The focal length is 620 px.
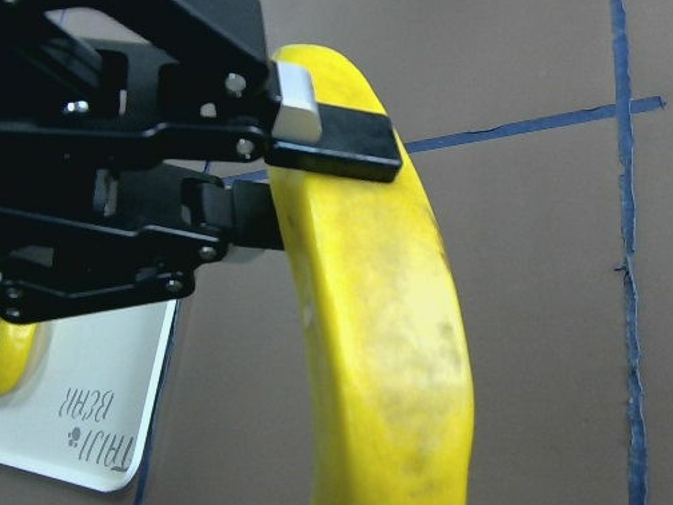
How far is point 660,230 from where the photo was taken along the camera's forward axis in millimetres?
370

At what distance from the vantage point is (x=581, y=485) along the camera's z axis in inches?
13.92

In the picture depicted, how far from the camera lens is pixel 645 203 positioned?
1.244ft

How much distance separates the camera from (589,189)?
15.85 inches

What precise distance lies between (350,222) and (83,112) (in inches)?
2.85

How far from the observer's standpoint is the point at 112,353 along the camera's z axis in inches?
24.61

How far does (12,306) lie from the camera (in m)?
0.202

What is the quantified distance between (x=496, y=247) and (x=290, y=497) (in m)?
0.235

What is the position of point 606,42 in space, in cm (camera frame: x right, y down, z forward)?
(19.1, -14.9, 42.7)

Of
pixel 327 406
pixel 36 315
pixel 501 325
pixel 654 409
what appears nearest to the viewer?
pixel 327 406

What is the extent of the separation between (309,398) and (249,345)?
0.082 m

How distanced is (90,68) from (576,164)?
1.128 feet

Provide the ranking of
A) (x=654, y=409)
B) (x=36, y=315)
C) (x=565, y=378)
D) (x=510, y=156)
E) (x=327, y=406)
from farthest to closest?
(x=510, y=156) > (x=565, y=378) > (x=654, y=409) > (x=36, y=315) > (x=327, y=406)

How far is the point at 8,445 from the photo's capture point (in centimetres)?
67.5

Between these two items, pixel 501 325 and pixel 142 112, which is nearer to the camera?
pixel 142 112

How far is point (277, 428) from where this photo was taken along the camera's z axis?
1.595 ft

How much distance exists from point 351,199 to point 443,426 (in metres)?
0.065

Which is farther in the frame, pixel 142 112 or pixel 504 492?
pixel 504 492

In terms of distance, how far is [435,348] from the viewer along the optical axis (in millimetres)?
152

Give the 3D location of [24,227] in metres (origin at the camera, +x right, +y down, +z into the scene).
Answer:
(-0.085, -0.007, 0.170)

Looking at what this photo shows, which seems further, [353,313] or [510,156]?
[510,156]

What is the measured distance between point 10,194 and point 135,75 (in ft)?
0.148

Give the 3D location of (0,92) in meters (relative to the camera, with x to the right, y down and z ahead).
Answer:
(-0.078, -0.037, 0.144)
